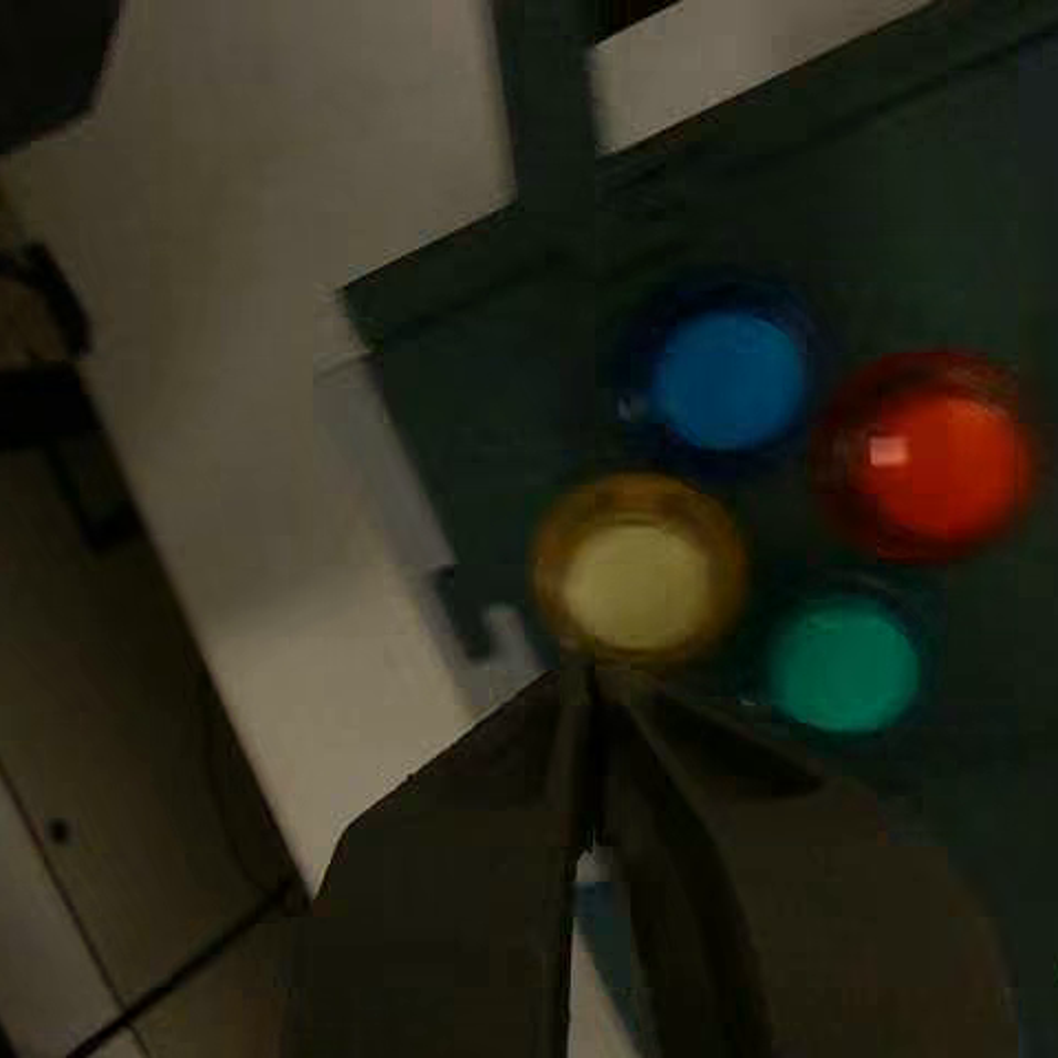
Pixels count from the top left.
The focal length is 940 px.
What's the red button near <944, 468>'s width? about 1.2 inches
